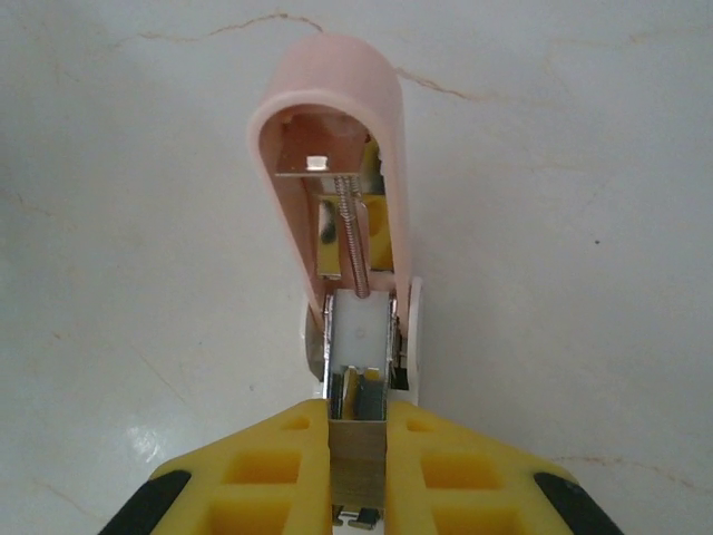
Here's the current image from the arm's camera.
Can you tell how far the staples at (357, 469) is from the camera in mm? 88mm
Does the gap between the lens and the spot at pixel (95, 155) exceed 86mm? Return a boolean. True
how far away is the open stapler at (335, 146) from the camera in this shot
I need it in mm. 65mm
